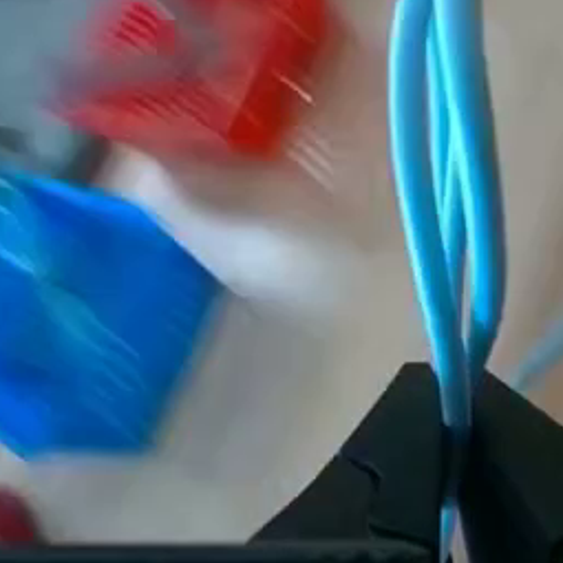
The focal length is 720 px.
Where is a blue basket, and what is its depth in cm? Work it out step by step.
Position in the image: (82, 372)
Opposite edges: (4, 443), (128, 204)
Size in pixels = √((128 - 4)² + (443 - 204)²) = 269 px
Physical size ≈ 10.9 cm
Depth = focal length · physical size / size in pixels = 720 · 10.9 / 269 = 29.2 cm
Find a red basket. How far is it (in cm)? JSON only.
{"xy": [215, 109], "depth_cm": 33.9}
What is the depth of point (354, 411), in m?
0.262
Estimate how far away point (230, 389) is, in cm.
30.0
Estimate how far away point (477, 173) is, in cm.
8.2
